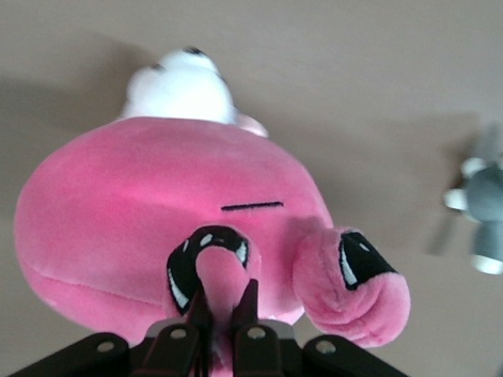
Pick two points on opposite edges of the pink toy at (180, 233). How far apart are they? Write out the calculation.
True span ≈ 18.7 cm
Edge pixels: (33, 173), (403, 326)
Span in pixels = √((403 − 33)² + (326 − 173)²) = 400 px
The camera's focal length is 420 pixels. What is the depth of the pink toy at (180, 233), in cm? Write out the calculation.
Depth = focal length × true span / span in pixels = 420 × 18.7 / 400 = 19.6 cm
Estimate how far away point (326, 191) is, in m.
0.691
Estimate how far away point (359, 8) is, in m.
0.611
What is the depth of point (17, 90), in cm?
46.4
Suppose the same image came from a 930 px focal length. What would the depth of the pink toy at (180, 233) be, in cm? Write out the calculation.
Depth = focal length × true span / span in pixels = 930 × 18.7 / 400 = 43.5 cm
